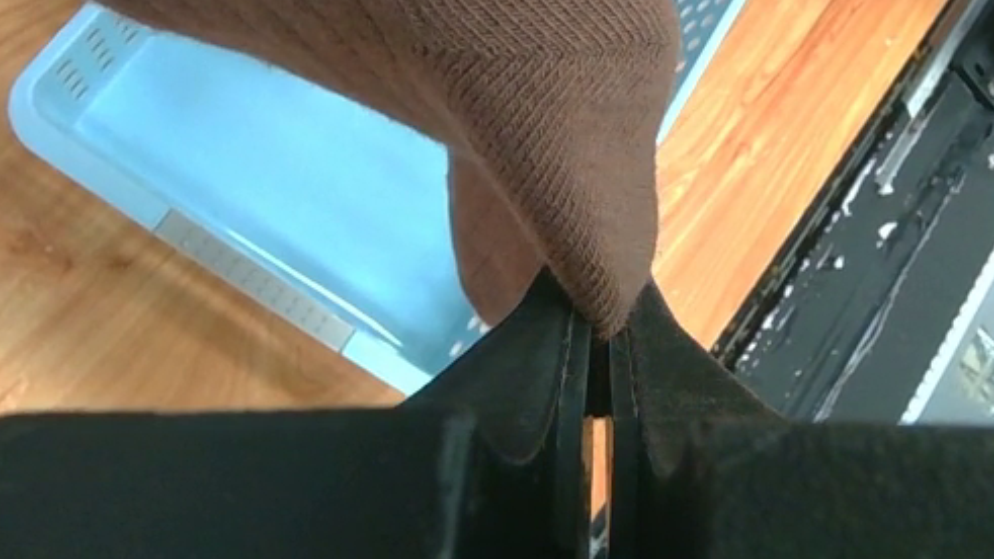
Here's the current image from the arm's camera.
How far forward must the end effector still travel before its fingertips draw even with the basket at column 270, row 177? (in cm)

16.3 centimeters

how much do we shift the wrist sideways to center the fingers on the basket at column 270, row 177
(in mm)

left by 152 millimeters

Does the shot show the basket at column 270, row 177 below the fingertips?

no

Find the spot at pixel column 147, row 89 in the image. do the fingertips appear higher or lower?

lower

